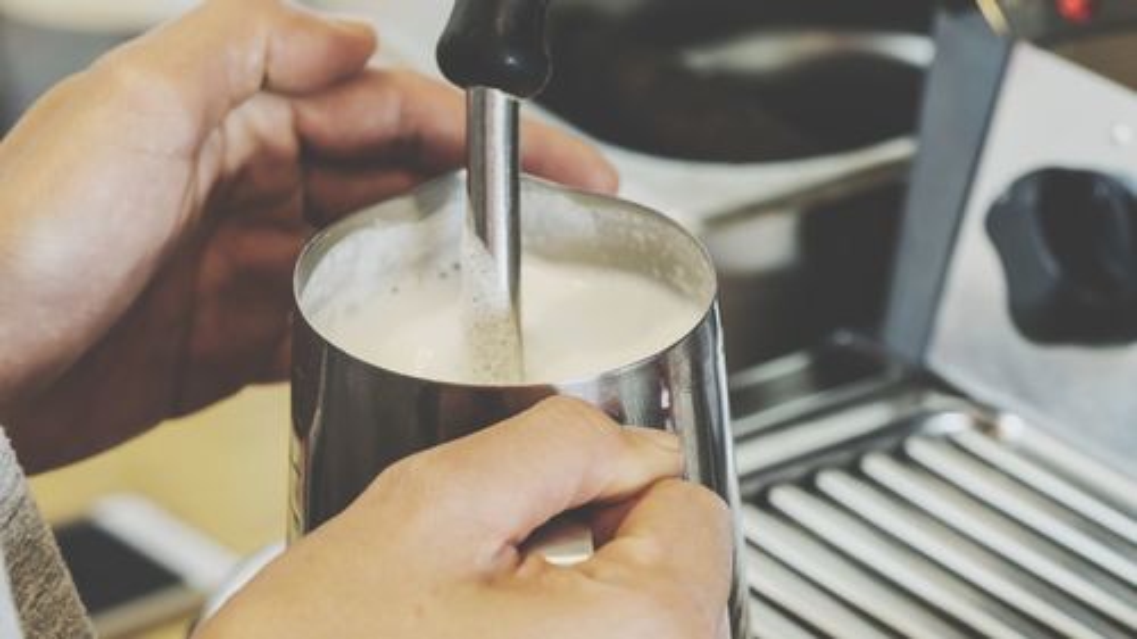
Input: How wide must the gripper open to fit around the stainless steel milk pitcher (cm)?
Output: Around 8.0 cm, I'd say.
